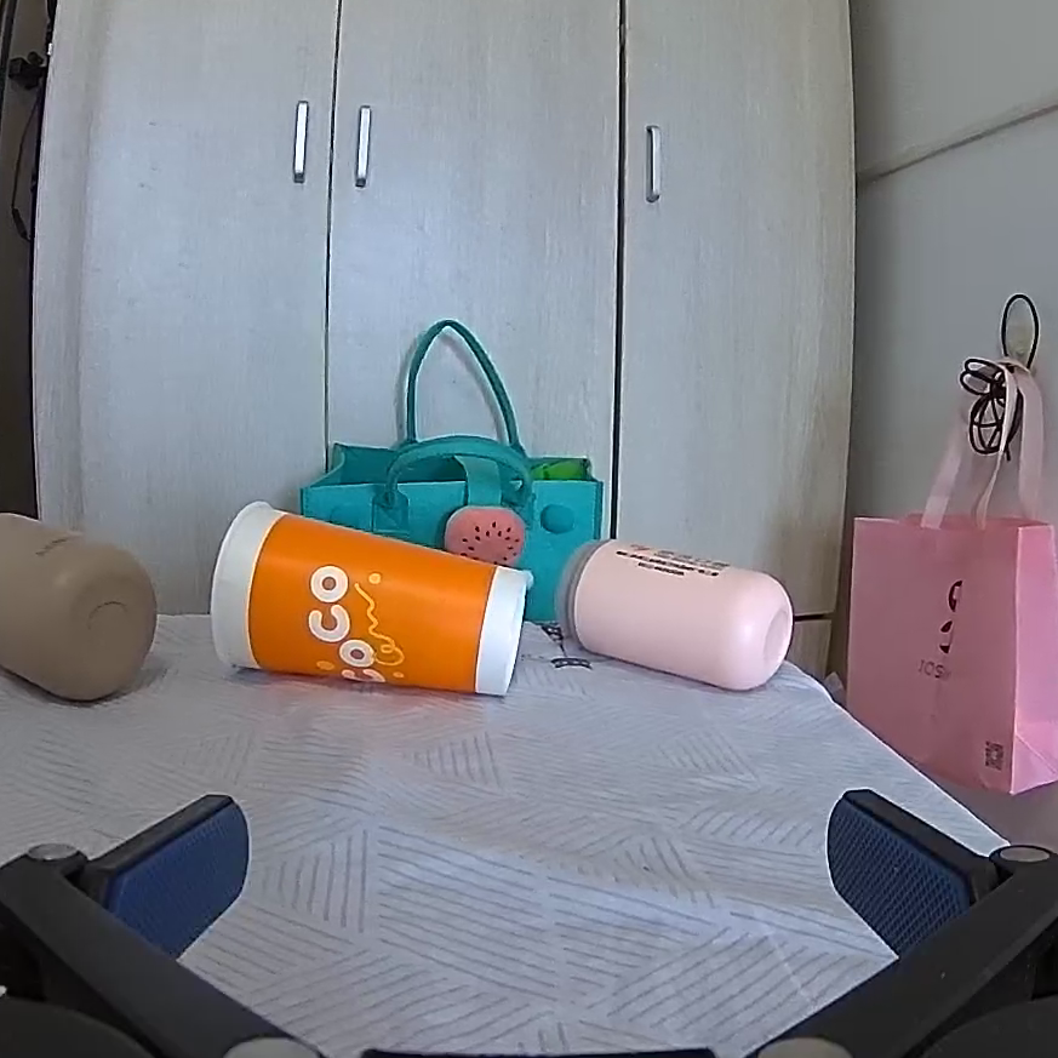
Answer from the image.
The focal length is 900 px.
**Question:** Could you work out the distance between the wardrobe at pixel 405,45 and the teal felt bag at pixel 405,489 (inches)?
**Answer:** 21.9 inches.

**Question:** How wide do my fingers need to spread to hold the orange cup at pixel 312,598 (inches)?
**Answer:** 2.6 inches.

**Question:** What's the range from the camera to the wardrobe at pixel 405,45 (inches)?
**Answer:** 36.0 inches.

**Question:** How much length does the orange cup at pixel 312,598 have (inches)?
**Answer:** 5.5 inches.

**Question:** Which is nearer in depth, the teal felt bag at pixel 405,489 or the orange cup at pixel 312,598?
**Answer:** The orange cup.

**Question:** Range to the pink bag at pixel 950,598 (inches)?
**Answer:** 34.8 inches.

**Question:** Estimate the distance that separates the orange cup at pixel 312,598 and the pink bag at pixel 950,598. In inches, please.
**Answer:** 28.9 inches.

